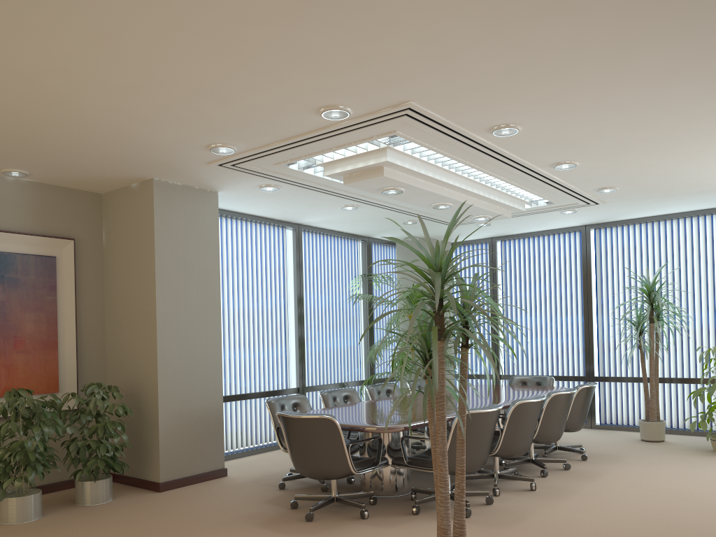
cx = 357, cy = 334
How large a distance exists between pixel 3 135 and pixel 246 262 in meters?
3.56

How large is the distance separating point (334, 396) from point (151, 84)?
3.98 metres

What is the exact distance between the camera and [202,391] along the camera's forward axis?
6376 mm

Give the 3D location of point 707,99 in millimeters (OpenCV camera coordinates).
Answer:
(2450, -1641, 4316)

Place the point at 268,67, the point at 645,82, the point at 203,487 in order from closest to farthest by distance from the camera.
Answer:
the point at 268,67 < the point at 645,82 < the point at 203,487

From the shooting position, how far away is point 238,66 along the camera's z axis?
142 inches

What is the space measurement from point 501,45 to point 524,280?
6.78 metres

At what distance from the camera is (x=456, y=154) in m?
5.45

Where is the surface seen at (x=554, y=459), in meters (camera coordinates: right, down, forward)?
(2.07, 1.31, 6.47)

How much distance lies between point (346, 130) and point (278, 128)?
0.52 m

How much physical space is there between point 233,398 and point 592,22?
18.7 ft

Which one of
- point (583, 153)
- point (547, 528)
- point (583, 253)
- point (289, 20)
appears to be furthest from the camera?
point (583, 253)

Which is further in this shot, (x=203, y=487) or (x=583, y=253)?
(x=583, y=253)

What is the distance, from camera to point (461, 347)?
3012mm

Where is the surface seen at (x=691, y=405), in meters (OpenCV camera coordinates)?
(4.59, 0.98, 8.48)

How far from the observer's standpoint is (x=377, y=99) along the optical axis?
4.16 m

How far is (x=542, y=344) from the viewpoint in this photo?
386 inches

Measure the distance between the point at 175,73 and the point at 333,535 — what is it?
10.7 feet

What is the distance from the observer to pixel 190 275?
6.29 m

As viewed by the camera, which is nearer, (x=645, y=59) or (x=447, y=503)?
(x=447, y=503)

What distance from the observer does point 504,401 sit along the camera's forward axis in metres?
6.30

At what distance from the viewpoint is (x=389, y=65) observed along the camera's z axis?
3.64 m

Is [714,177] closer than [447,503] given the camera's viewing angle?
No
